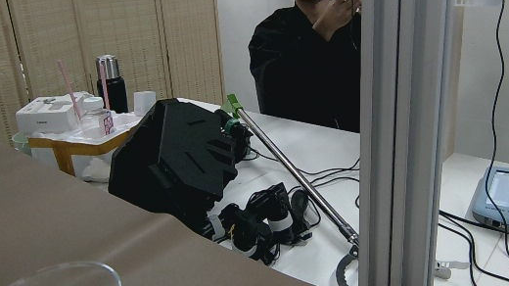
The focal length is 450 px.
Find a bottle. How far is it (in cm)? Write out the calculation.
Pixel: (116, 89)
Opposite edges: (96, 85), (125, 82)
Span in the image = √((125 − 96)² + (85 − 82)²) = 29 px
Physical span ≈ 7.2 cm
Distance from the camera = focal length × physical span / span in the image = 450 × 7.2 / 29 = 111.7 cm
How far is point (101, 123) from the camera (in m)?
1.012
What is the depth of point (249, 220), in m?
0.657
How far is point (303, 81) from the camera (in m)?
1.387
